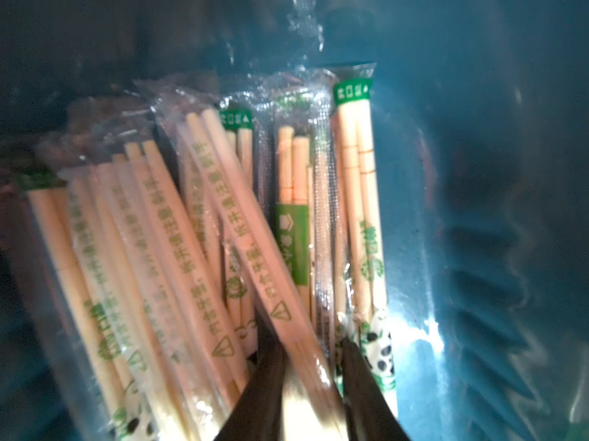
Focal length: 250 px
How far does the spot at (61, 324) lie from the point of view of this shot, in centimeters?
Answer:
9.2 cm, roughly.
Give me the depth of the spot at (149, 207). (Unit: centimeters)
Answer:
Somewhere near 8.8 cm.
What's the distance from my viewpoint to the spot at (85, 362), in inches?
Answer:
It's 3.7 in away.
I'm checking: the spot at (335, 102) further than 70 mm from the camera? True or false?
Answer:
True.
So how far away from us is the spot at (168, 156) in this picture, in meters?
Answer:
The camera is 0.092 m from the spot at (168, 156).
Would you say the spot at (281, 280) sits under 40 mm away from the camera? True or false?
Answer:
False.
